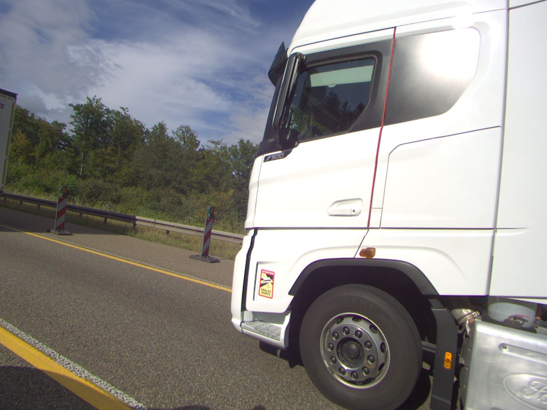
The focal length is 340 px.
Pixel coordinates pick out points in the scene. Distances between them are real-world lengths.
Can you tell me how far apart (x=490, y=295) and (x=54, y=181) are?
39634 millimetres

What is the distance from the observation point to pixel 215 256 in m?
10.2

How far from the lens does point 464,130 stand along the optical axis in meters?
2.51

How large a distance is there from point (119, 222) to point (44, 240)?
276 inches

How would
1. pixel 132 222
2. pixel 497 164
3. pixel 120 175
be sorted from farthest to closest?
1. pixel 120 175
2. pixel 132 222
3. pixel 497 164

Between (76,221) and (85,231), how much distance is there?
3.32 metres

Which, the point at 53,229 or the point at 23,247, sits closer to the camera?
the point at 23,247

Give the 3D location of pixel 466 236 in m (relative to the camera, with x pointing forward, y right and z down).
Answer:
(2.45, 1.38, 0.22)

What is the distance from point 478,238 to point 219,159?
48.2 metres

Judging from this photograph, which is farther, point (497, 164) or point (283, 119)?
point (283, 119)

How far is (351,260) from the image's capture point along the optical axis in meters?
2.80

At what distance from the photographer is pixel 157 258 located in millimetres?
8618

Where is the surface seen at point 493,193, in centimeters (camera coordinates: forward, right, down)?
(239, 153, -7)

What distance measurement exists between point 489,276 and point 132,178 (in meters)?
77.6

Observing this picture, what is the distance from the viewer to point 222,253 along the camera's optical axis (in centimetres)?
1095

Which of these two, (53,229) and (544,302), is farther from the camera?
(53,229)

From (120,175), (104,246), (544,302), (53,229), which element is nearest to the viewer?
(544,302)

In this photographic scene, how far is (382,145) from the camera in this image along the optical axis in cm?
280

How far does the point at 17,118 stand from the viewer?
9718mm

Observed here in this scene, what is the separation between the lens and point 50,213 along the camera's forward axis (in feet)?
53.9

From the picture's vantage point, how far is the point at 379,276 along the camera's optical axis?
3.21m

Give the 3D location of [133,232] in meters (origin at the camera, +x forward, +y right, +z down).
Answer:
(13.30, -5.59, 1.07)

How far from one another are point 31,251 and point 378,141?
7893 mm
